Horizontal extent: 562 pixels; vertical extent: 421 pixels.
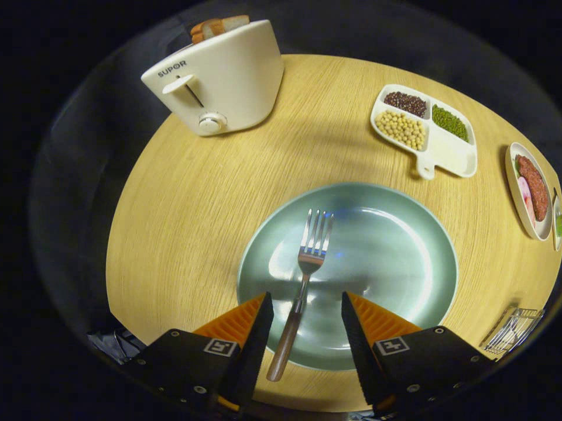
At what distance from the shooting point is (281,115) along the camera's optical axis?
25.1cm

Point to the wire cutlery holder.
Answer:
(513, 330)

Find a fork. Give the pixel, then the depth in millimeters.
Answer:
[307, 269], 173 millimeters

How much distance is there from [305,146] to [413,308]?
0.248 m

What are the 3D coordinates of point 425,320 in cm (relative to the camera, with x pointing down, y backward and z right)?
(12.9, -12.1, 14.2)

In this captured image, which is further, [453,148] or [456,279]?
[453,148]

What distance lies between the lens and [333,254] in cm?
17.4

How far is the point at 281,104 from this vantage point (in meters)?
0.259

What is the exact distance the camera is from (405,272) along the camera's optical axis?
151mm

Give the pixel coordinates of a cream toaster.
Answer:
(220, 82)

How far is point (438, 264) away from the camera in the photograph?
135 millimetres

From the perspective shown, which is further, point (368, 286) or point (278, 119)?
point (278, 119)

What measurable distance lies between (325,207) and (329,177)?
4.9cm

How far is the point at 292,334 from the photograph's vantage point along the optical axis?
0.132 metres

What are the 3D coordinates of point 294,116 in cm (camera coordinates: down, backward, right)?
(-15.6, -24.5, 1.5)

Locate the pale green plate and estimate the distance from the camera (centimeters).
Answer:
(396, 246), 16.0 centimeters

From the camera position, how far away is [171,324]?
0.671 ft

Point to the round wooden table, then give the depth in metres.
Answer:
(191, 193), 0.248 metres

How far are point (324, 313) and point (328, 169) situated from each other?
0.179 meters

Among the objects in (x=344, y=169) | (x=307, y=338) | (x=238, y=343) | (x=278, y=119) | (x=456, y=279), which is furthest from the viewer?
(x=278, y=119)

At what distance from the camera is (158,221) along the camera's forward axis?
0.837ft

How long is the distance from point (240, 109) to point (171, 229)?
203mm
